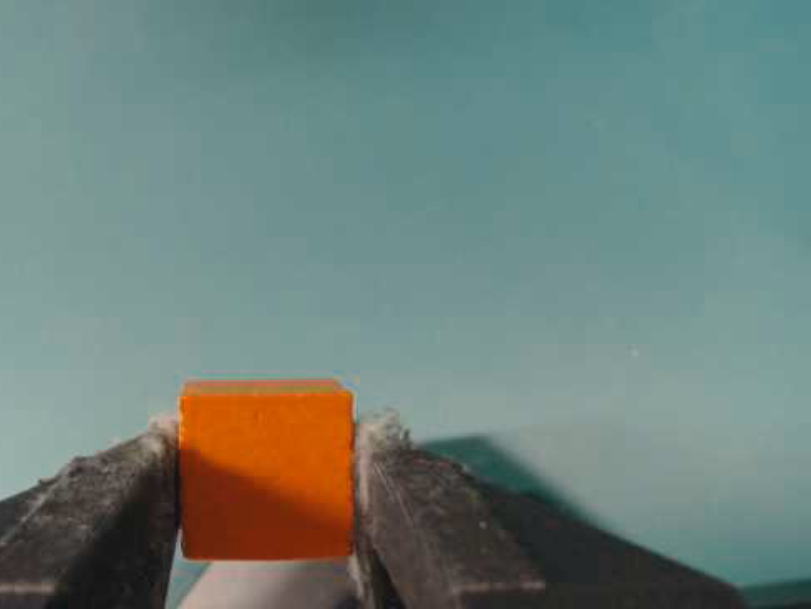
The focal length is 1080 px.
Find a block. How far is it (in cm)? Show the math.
Position in the image: (267, 470)
Opposite edges: (266, 382), (266, 560)
Apparent size = 560 - 382 = 178 px
Actual size ≈ 2.4 cm
Distance = focal length * actual size / apparent size = 1080 * 2.4 / 178 = 14.6 cm
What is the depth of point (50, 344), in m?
0.365
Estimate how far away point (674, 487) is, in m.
0.353
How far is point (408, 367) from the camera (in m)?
0.356
